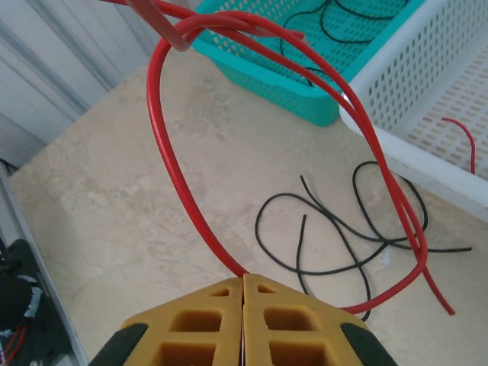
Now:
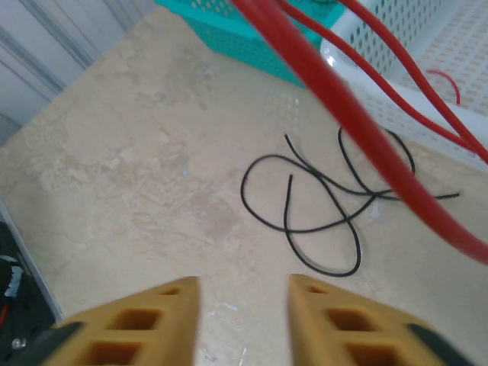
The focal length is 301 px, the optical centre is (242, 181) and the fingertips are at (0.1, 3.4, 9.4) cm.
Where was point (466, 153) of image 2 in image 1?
[478, 207]
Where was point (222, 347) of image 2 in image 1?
out of view
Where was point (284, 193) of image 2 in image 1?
[298, 233]
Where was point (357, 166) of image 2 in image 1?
[370, 211]
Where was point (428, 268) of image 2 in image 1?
[438, 321]
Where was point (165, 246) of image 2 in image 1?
[180, 278]
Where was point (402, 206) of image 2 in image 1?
[413, 255]
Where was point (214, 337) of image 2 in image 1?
out of view
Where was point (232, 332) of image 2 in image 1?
out of view
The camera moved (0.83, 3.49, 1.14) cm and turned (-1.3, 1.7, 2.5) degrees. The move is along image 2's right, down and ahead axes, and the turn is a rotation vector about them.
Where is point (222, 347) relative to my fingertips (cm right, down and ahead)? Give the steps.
Same point in image 1: out of view, so can't triangulate
Depth by eye ≈ 27.7 cm
Right of the camera = (x − centre x) × depth ÷ focal length = (222 − 242) × 27.7 ÷ 301 = -1.8 cm
Down from the camera = (y − centre y) × depth ÷ focal length = (347 − 181) × 27.7 ÷ 301 = 15.3 cm
Offset = (right, down, depth) − fingertips = (-1.8, 15.3, 27.7) − (0.1, 3.4, 9.4) = (-1.9, 11.9, 18.3) cm
Between the fingers? no
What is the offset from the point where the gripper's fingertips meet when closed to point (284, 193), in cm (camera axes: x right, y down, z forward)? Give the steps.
Same point in image 1: (298, 233)
Lens distortion: small
Corrected for the turn = (298, 233) rotated by (1.3, -1.7, -2.5) degrees = (291, 223)
Shift in y = 223 − 193 = 30 px
Pixels from centre = 223 − 181 = 42 px
Depth = (focal length × move down − pixels from centre × move ahead) ÷ shift = (301 × 3.49 − 42 × 1.14) ÷ 30 = (1050.49 − 47.88) ÷ 30 = 1002.61 ÷ 30 = 33.4 cm
Right of the camera = (x − centre x) × depth ÷ focal length = (284 − 242) × 33.4 ÷ 301 = 4.7 cm
Down from the camera = (y − centre y) × depth ÷ focal length = (193 − 181) × 33.4 ÷ 301 = 1.3 cm
Offset = (right, down, depth) − fingertips = (4.7, 1.3, 33.4) − (0.1, 3.4, 9.4) = (4.6, -2.1, 24.0) cm
Between the fingers? no
